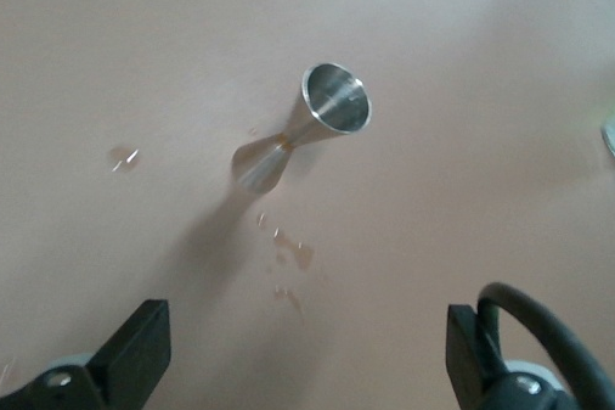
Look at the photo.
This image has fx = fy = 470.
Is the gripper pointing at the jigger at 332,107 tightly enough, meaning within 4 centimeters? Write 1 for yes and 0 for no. 0
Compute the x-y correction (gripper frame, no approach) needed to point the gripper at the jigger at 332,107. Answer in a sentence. In the tool frame, pointing the fingers straight at the jigger at 332,107 calls for a shift of 0.3 inches right and 3.0 inches up.
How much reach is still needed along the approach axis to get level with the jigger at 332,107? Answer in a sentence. Along the tool axis, the jigger at 332,107 sits beyond the tool tip by 5.6 inches.
